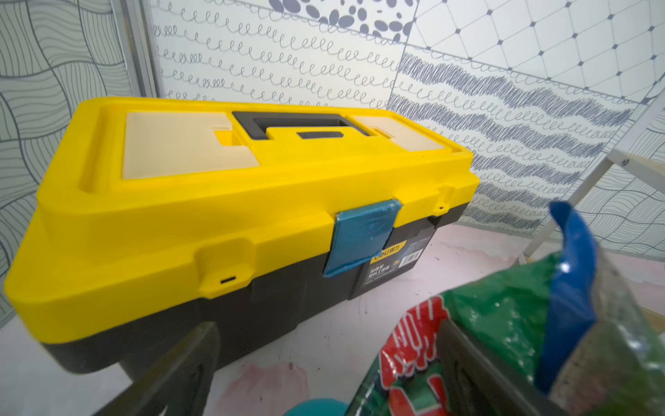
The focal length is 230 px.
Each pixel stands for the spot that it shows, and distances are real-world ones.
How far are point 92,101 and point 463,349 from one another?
257 millimetres

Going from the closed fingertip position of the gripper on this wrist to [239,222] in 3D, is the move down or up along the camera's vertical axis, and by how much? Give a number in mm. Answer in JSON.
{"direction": "up", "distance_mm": 40}

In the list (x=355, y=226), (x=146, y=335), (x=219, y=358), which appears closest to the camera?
(x=146, y=335)

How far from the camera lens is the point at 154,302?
10.7cm

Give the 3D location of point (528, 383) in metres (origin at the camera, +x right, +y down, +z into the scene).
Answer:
(0.053, 0.045, 0.062)

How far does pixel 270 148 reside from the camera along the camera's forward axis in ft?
0.549

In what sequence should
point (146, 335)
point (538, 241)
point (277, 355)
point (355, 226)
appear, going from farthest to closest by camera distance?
point (538, 241), point (277, 355), point (355, 226), point (146, 335)

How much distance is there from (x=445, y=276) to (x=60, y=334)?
1.297 ft

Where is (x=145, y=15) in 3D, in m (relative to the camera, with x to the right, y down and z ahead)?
(-0.265, -0.255, 0.337)

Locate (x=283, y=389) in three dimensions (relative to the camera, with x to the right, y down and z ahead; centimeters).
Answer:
(-4.0, 15.5, 20.6)

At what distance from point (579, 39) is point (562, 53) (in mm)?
23

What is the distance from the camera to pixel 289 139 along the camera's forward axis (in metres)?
0.187

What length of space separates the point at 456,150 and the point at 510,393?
0.245m

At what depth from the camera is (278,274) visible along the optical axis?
0.147 m

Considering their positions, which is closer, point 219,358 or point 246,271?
point 246,271

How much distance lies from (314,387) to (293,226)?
0.162m

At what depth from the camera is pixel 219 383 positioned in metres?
0.201

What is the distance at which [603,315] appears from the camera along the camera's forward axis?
0.071 m

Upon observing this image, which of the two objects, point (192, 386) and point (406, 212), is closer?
point (192, 386)

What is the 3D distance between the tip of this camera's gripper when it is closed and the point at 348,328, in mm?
187

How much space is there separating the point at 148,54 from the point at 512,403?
51.3 cm

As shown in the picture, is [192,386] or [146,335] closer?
[192,386]

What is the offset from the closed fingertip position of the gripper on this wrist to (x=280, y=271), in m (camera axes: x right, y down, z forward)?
(-0.030, -0.010, 0.051)

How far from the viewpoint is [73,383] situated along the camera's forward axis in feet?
0.597

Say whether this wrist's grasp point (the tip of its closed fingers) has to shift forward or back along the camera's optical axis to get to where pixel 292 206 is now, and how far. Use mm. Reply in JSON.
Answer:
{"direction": "forward", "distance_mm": 45}

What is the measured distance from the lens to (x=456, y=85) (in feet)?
1.259

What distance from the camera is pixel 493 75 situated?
375 millimetres
